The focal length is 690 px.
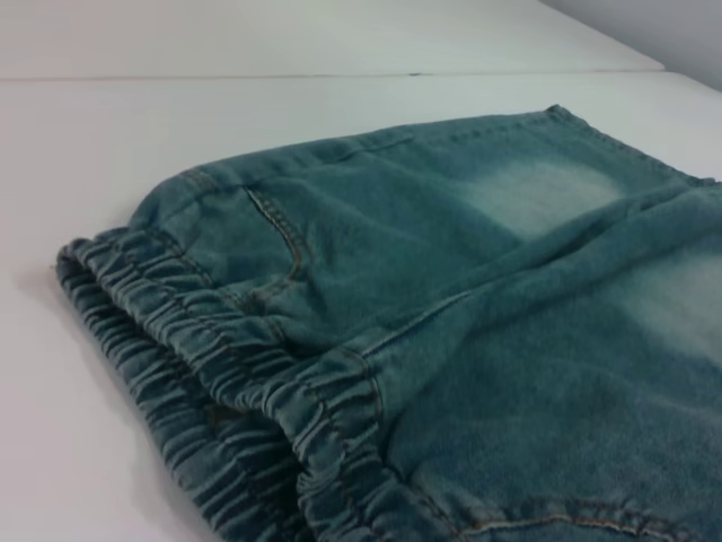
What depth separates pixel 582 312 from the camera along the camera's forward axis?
36.3 cm

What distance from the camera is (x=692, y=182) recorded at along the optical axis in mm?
573

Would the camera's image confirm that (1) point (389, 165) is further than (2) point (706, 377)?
Yes

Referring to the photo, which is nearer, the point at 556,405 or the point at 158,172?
the point at 556,405

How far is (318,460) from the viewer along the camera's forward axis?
0.774 ft

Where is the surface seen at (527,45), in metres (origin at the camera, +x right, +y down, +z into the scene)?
(0.208, -0.275, 0.832)

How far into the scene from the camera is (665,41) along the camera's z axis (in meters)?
0.988

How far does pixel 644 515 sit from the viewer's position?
0.861ft

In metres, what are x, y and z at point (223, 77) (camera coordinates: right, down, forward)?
(-0.097, -0.148, 0.517)

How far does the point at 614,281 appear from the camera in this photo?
0.391 meters

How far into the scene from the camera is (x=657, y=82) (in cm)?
83.9

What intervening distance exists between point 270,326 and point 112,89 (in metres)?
0.246

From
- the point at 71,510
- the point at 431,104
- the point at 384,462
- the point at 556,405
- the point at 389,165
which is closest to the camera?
the point at 71,510

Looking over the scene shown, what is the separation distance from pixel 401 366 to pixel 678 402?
139 millimetres

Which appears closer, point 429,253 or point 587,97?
point 429,253

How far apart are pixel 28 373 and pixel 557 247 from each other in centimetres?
28.0

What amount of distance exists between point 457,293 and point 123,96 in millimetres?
258

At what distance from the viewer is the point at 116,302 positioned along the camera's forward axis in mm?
277

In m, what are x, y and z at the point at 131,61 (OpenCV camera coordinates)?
(-0.160, -0.153, 0.498)

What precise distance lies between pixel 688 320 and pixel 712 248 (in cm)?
10.5

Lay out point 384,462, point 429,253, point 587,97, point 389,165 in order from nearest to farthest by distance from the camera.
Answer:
point 384,462, point 429,253, point 389,165, point 587,97

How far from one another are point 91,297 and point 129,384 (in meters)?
0.048

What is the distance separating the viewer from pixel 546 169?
1.721 feet
